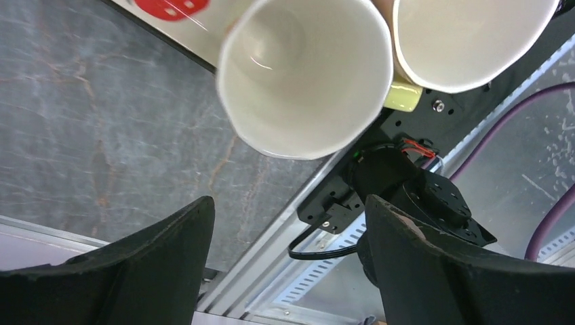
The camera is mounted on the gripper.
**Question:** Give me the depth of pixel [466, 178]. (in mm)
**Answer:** 364 mm

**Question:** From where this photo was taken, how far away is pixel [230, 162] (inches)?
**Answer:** 11.3 in

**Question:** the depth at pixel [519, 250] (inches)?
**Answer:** 19.1 in

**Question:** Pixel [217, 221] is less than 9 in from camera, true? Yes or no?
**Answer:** no

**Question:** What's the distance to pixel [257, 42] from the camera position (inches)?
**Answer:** 8.9 in

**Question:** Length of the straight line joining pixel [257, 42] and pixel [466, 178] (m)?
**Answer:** 0.303 m

